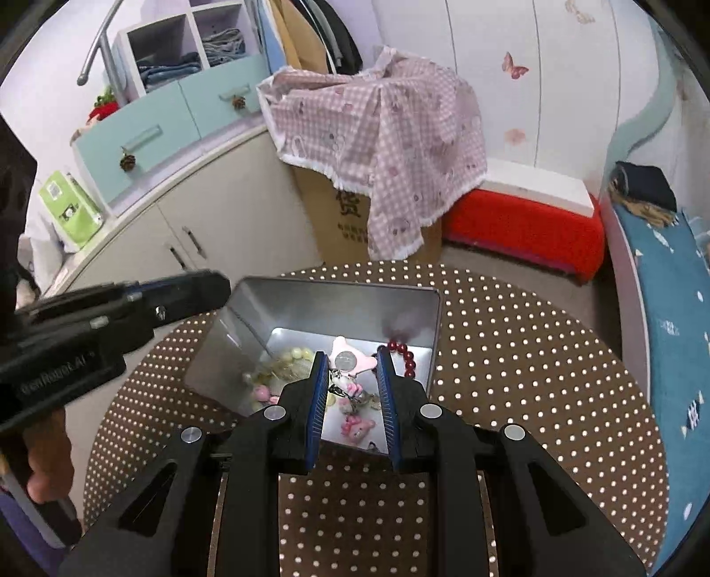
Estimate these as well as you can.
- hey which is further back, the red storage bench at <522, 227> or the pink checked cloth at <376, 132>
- the red storage bench
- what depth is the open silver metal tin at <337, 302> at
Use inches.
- 7.3 in
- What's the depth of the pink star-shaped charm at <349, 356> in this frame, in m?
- 0.127 m
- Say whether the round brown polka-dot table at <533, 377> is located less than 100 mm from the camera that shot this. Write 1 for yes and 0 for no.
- 0
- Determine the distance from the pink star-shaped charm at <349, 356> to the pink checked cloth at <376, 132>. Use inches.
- 26.4 in
